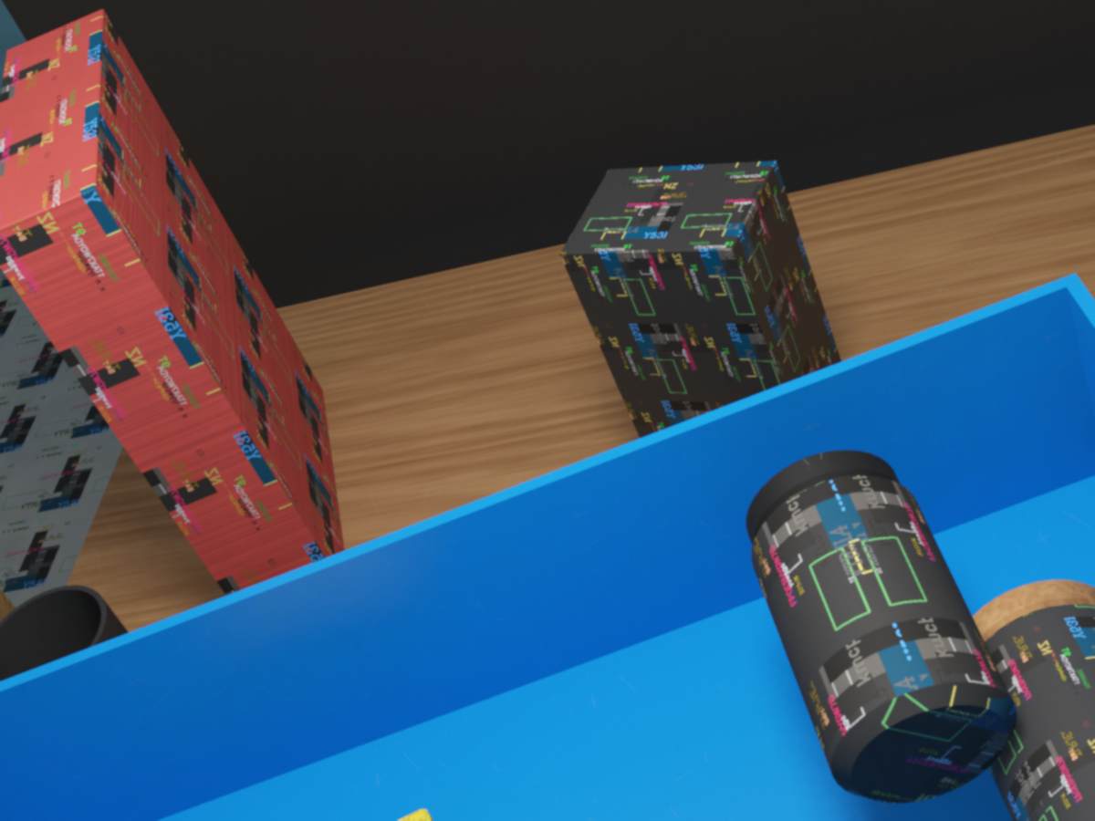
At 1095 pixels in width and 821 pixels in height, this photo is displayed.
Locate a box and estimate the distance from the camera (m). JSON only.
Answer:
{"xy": [697, 288], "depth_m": 0.853}

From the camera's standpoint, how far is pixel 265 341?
1033mm

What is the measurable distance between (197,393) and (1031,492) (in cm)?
41.0

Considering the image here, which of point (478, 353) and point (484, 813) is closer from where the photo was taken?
point (484, 813)

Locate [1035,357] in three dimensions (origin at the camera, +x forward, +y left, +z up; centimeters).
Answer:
(81.0, -22.1, 2.4)

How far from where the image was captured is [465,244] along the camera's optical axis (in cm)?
125.4

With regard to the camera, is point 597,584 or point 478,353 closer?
point 597,584

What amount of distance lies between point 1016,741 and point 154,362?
442mm

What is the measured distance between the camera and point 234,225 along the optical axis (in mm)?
1265

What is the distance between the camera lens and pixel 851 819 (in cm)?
76.6

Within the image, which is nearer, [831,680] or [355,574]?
[831,680]

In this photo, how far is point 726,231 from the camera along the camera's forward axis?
2.747ft

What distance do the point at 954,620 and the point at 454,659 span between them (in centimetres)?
28.0

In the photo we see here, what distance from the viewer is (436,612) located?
85.1cm

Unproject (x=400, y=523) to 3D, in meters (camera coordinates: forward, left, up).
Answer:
(1.020, 0.084, -0.064)

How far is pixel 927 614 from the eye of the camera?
677 millimetres

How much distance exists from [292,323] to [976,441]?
1.764ft

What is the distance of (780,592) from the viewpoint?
717 millimetres
